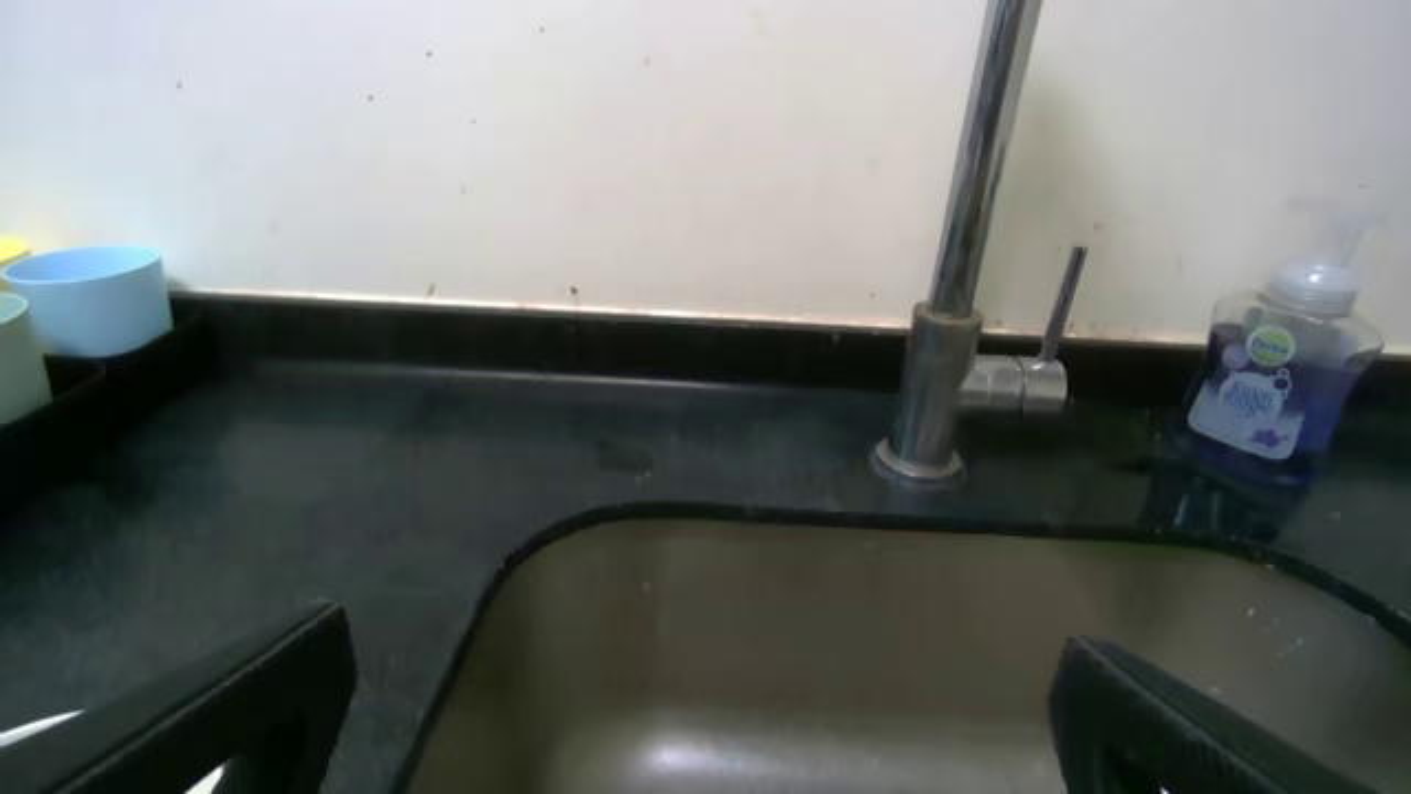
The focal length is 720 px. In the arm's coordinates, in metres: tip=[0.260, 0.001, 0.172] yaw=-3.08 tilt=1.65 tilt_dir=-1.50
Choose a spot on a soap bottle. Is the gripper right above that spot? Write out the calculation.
Soap bottle: pixel (1290, 351)
Spot straight below the gripper: below the image
Gap right in the image ≈ 0.295 m
Gap up in the image ≈ 0.299 m
Image right, in the arm's axes = (cos(yaw), sin(yaw)) = (cos(-3.08), sin(-3.08)) = (-0.998, -0.062)
Image up, in the arm's axes = (-sin(yaw), cos(yaw)) = (0.062, -0.998)
Move = gap right × image right + gap up × image up = 0.295 × (-0.998, -0.062) + 0.299 × (0.062, -0.998) = (-0.276, -0.317) m
Target = tip + move = (0.260, 0.001) + (-0.276, -0.317) = (-0.016, -0.316) m
Distance to move = √((-0.276)² + (-0.317)²) = 0.420 m
Lined up (within 0.02 m)? 0.420 ≥ 0.02, so no
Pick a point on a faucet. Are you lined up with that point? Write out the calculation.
Faucet: pixel (953, 378)
Spot straight below the gripper: below the image
Gap right in the image ≈ 0.110 m
Gap up in the image ≈ 0.269 m
Image right, in the arm's axes = (cos(yaw), sin(yaw)) = (cos(-3.08), sin(-3.08)) = (-0.998, -0.062)
Image up, in the arm's axes = (-sin(yaw), cos(yaw)) = (0.062, -0.998)
Move = gap right × image right + gap up × image up = 0.110 × (-0.998, -0.062) + 0.269 × (0.062, -0.998) = (-0.093, -0.275) m
Target = tip + move = (0.260, 0.001) + (-0.093, -0.275) = (0.167, -0.274) m
Distance to move = √((-0.093)² + (-0.275)²) = 0.290 m
Lined up (within 0.02 m)? 0.290 ≥ 0.02, so no
